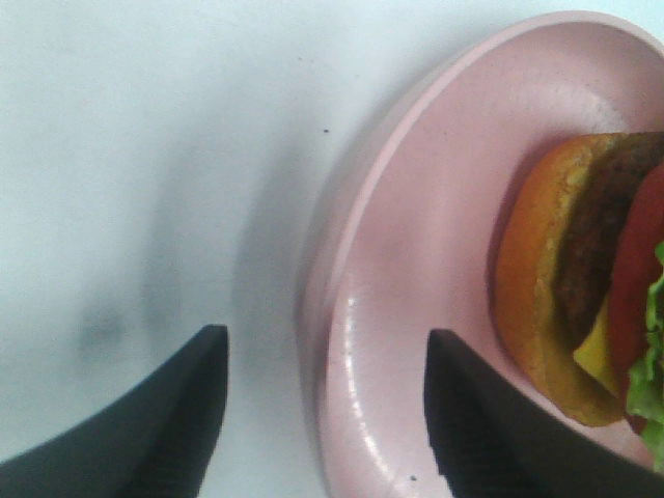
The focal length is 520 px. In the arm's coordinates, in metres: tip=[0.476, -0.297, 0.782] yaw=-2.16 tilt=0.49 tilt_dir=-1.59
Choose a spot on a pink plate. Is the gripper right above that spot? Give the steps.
Pink plate: pixel (416, 312)
Going straight down, the gripper lands at: (289, 331)
Gap right in the image ≈ 0.041 m
Gap up in the image ≈ 0.001 m
Image right, in the arm's axes = (cos(yaw), sin(yaw)) = (cos(-2.16), sin(-2.16)) = (-0.556, -0.831)
Image up, in the arm's axes = (-sin(yaw), cos(yaw)) = (0.831, -0.556)
Move = gap right · image right + gap up · image up = 0.041 · (-0.556, -0.831) + 0.001 · (0.831, -0.556) = (-0.022, -0.035) m
Target = tip + move = (0.476, -0.297) + (-0.022, -0.035) = (0.454, -0.332) m
Length of the move = √((-0.022)² + (-0.035)²) = 0.041 m
Lined up (within 0.02 m)? 0.041 ≥ 0.02, so no
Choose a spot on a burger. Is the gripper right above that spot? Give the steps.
Burger: pixel (580, 281)
Going straight down, the gripper lands at: (289, 331)
Gap right in the image ≈ 0.087 m
Gap up in the image ≈ 0.012 m
Image right, in the arm's axes = (cos(yaw), sin(yaw)) = (cos(-2.16), sin(-2.16)) = (-0.556, -0.831)
Image up, in the arm's axes = (-sin(yaw), cos(yaw)) = (0.831, -0.556)
Move = gap right · image right + gap up · image up = 0.087 · (-0.556, -0.831) + 0.012 · (0.831, -0.556) = (-0.038, -0.079) m
Target = tip + move = (0.476, -0.297) + (-0.038, -0.079) = (0.438, -0.376) m
Length of the move = √((-0.038)² + (-0.079)²) = 0.088 m
Lined up (within 0.02 m)? 0.088 ≥ 0.02, so no
